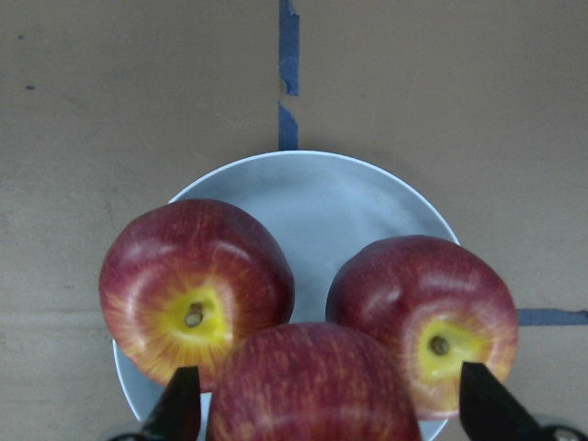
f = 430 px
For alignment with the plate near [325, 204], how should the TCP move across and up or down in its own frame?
right 0.3 centimetres / up 6.0 centimetres
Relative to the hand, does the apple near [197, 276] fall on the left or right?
left
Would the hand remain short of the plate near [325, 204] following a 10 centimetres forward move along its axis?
no
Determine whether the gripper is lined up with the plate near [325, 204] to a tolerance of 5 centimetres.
no
